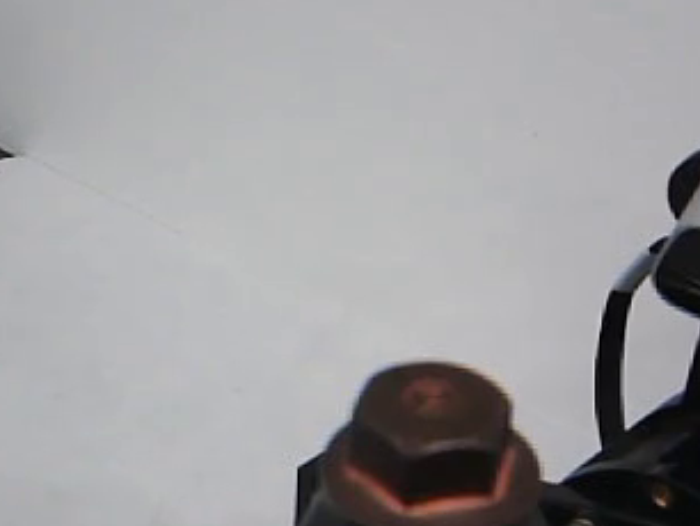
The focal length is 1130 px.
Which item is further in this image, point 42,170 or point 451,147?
point 42,170

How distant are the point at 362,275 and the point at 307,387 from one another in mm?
114

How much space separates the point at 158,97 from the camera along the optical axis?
0.825m

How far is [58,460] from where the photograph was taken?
600 millimetres

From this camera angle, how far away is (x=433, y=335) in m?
0.805

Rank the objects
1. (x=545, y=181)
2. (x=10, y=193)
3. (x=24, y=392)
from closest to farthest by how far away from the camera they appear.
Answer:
(x=24, y=392), (x=545, y=181), (x=10, y=193)

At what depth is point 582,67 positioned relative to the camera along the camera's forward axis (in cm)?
68.9

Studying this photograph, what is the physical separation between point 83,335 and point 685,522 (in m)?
0.558

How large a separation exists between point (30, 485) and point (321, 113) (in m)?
0.325

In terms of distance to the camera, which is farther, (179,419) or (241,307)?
(241,307)

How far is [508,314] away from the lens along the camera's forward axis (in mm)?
775

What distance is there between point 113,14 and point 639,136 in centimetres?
37.8

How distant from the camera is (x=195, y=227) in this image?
33.74 inches

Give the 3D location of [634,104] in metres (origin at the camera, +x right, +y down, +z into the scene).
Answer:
(0.174, -0.097, 0.684)

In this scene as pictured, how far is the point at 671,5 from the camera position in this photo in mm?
651

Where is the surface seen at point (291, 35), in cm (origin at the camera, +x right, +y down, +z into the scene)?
(-3.9, -15.3, 76.3)

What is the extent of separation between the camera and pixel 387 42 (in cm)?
73.6

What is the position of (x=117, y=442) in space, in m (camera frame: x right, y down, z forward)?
(-0.127, 0.099, 0.627)

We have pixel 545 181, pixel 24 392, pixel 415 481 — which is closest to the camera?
pixel 415 481

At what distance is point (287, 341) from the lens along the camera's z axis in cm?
77.9

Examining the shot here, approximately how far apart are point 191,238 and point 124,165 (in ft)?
0.242

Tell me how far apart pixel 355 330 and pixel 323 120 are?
0.155 m

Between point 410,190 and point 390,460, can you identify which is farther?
point 410,190
